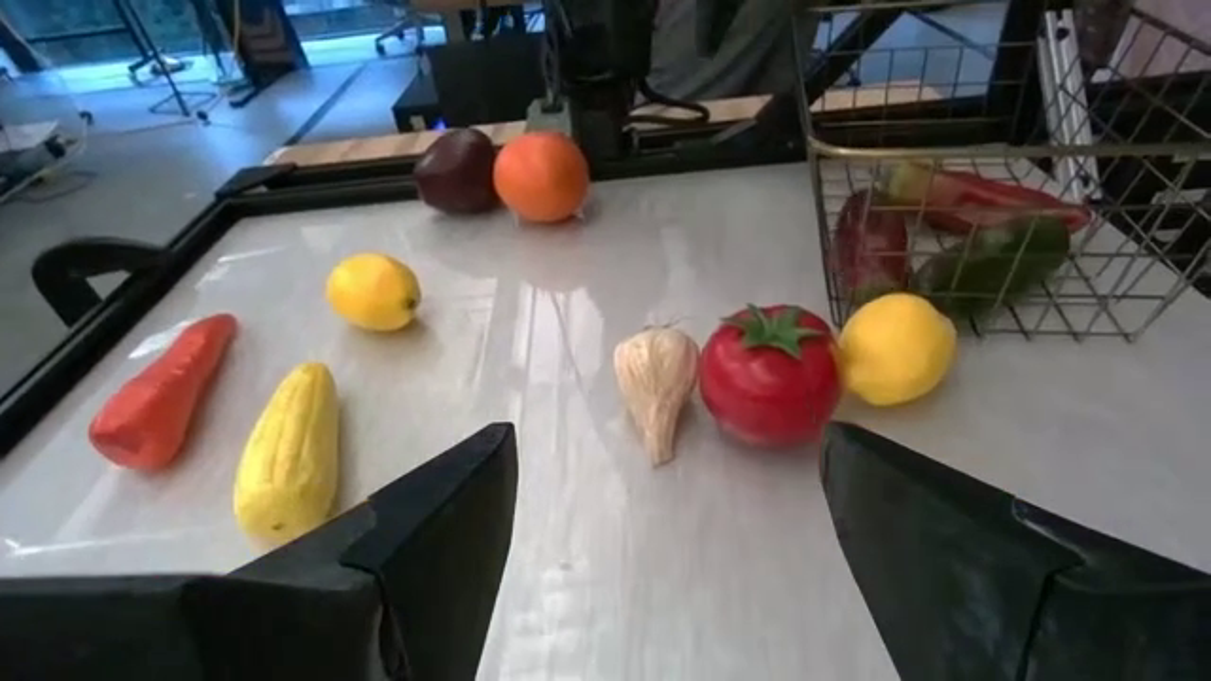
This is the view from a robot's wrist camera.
If the yellow lemon tows the white garlic behind it, which way is the pair heading in the image, left or right?
right
To move the yellow lemon toward the frame edge it is already nearest, should the wrist yaw right or left?
left
